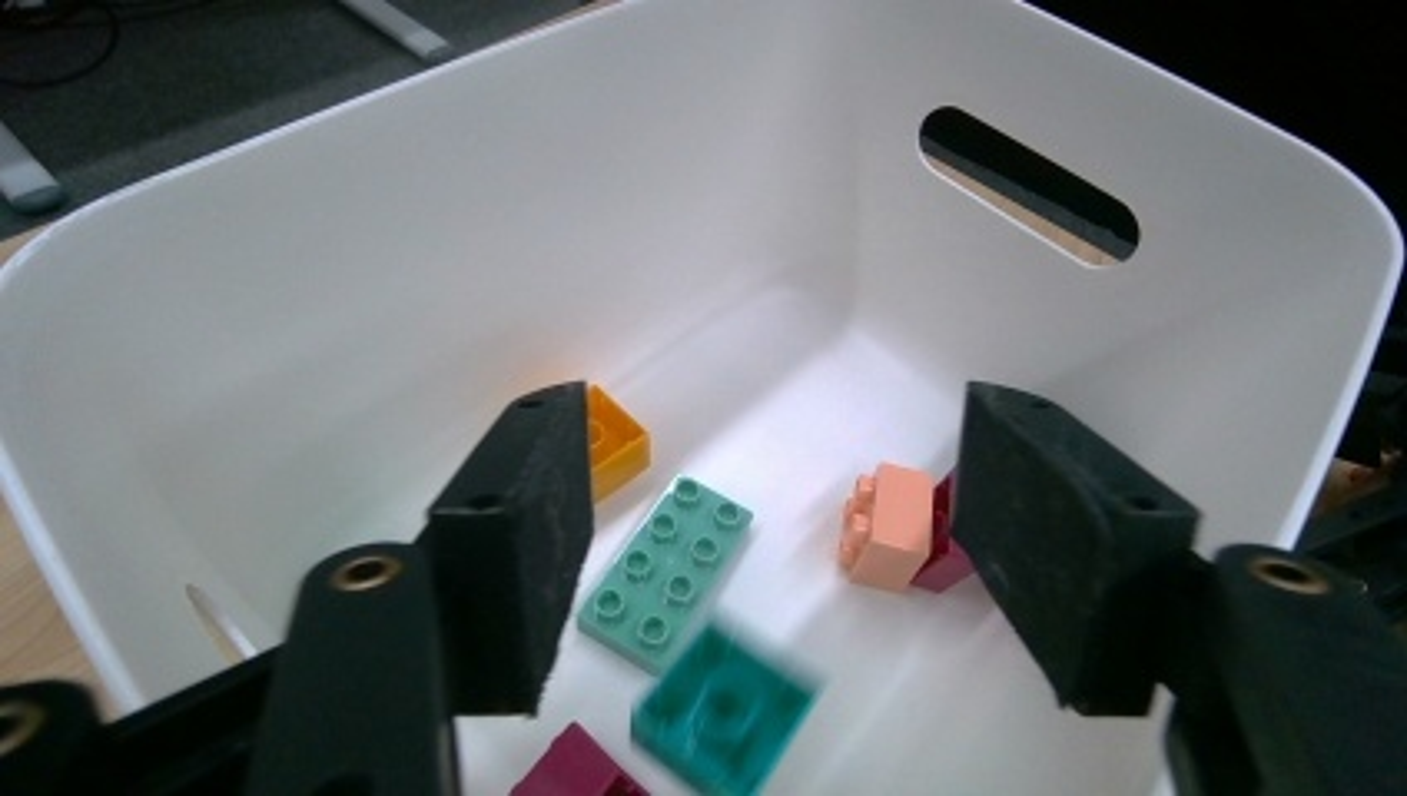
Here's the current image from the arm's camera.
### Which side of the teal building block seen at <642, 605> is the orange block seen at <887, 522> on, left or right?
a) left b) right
b) right

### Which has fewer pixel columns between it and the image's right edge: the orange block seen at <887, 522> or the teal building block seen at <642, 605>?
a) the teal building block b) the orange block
b) the orange block

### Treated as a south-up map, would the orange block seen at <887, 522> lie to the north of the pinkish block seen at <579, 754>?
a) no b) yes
a) no

